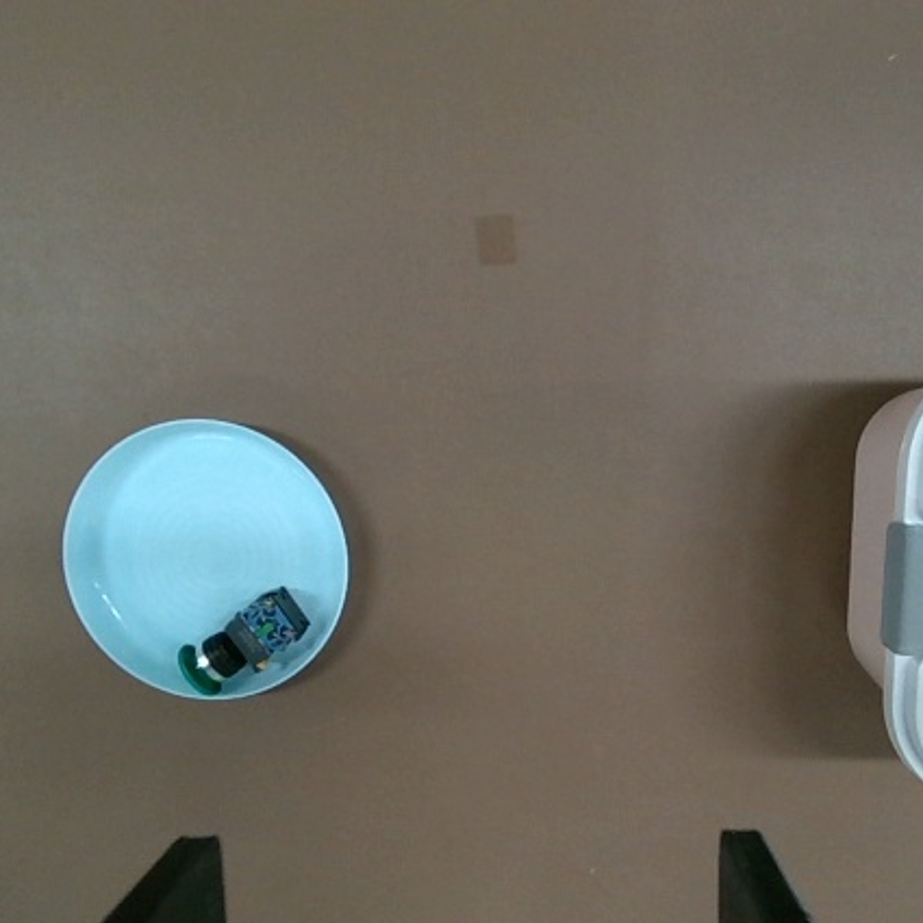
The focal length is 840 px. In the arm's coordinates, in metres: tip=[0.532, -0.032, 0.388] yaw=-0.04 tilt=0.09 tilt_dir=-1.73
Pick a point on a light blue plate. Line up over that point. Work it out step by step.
Light blue plate: pixel (198, 515)
Where the gripper would land: (520, 521)
Error right in the image ≈ -0.213 m
Error up in the image ≈ 0.007 m
Image right, in the arm's axes = (cos(yaw), sin(yaw)) = (cos(-0.04), sin(-0.04)) = (0.999, -0.040)
Image up, in the arm's axes = (-sin(yaw), cos(yaw)) = (0.040, 0.999)
Move = error right × image right + error up × image up = -0.213 × (0.999, -0.040) + 0.007 × (0.040, 0.999) = (-0.213, 0.016) m
New position = tip + move = (0.532, -0.032) + (-0.213, 0.016) = (0.319, -0.016) m
Distance to move = √((-0.213)² + 0.016²) = 0.214 m
Already lined up (within 0.02 m)? 0.214 ≥ 0.02, so no
